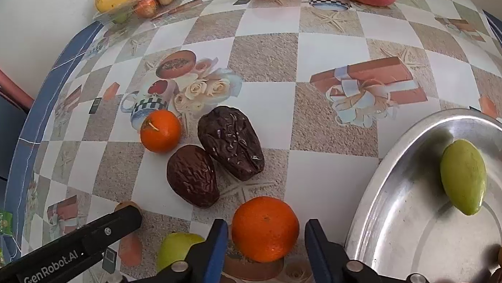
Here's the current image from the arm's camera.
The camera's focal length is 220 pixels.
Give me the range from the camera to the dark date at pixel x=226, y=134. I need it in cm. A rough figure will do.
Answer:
Roughly 14 cm from the viewpoint.
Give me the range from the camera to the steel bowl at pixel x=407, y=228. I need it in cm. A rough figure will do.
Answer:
Roughly 13 cm from the viewpoint.
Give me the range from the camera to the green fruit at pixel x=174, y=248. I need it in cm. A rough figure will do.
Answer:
Roughly 12 cm from the viewpoint.
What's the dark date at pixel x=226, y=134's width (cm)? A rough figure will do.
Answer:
Best guess: 3 cm.
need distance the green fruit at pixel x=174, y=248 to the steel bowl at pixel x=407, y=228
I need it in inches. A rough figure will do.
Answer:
It comes to 6 in.
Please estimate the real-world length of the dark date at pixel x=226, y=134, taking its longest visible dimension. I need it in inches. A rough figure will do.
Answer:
It's about 2 in long.
